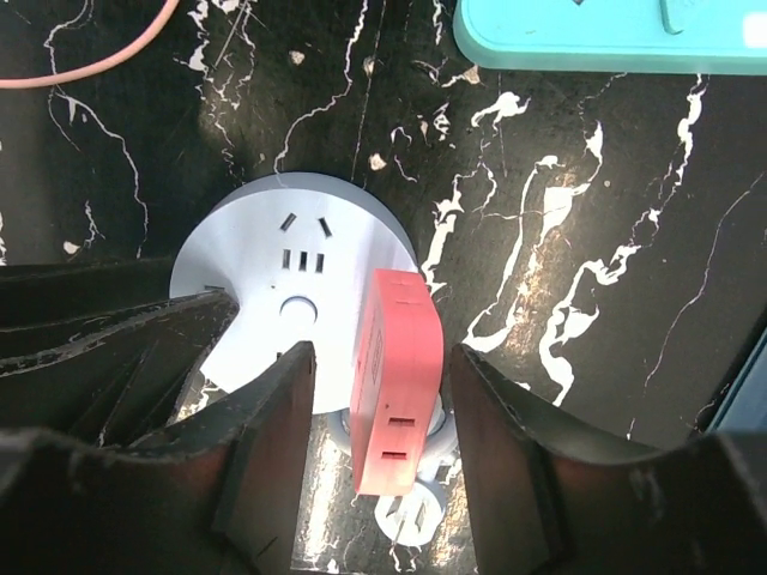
**Is it untrue that the plug at [394, 371] is not left of the teal strip at [611, 30]?
a. yes
b. no**
a

**Making a two-panel strip of the teal strip at [611, 30] and the plug at [394, 371] arranged as they are in the photo, which panel goes on the right, the teal strip at [611, 30] or the plug at [394, 371]?
a. the teal strip
b. the plug**
a

